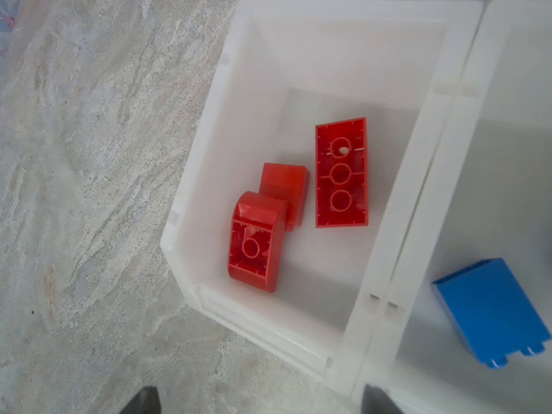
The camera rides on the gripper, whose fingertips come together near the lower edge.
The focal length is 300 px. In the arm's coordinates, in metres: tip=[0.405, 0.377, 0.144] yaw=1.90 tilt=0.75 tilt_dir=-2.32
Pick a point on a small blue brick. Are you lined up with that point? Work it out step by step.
Small blue brick: pixel (498, 324)
Where the gripper would land if it went straight down: (317, 354)
Gap right in the picture ≈ 0.086 m
Gap up in the picture ≈ 0.016 m
Picture right, in the arm's axes = (cos(yaw), sin(yaw)) = (cos(1.90), sin(1.90)) = (-0.323, 0.946)
Picture up, in the arm's axes = (-sin(yaw), cos(yaw)) = (-0.946, -0.323)
Move = gap right × picture right + gap up × picture up = 0.086 × (-0.323, 0.946) + 0.016 × (-0.946, -0.323) = (-0.043, 0.076) m
Target = tip + move = (0.405, 0.377) + (-0.043, 0.076) = (0.362, 0.453) m
Length of the move = √((-0.043)² + 0.076²) = 0.087 m
Lined up (within 0.02 m)? 0.087 ≥ 0.02, so no
